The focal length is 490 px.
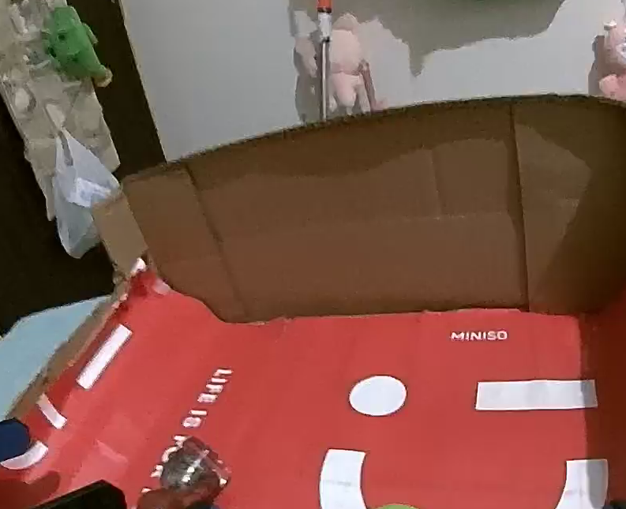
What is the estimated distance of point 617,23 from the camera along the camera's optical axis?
921 mm

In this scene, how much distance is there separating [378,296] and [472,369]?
8.9 cm

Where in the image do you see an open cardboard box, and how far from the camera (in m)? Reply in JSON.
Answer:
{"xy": [369, 217], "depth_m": 0.301}

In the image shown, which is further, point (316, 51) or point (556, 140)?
point (316, 51)

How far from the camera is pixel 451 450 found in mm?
213

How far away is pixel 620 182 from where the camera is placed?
22.7 centimetres

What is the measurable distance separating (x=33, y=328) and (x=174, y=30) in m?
1.14

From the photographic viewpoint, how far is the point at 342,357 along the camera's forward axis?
30.1 cm

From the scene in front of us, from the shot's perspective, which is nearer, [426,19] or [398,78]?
[426,19]

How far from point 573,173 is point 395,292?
0.459ft

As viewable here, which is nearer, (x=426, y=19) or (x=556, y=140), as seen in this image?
(x=556, y=140)

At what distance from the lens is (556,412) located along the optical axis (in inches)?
8.36

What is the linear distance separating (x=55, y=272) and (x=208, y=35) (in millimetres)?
789

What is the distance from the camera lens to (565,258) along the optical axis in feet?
0.85

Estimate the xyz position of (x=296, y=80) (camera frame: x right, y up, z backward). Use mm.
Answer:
(-64, 503, -1333)

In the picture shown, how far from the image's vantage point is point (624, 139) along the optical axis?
21.5 centimetres

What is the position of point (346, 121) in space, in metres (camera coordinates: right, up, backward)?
(0.017, 0.078, -0.275)

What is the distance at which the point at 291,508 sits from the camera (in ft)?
0.68
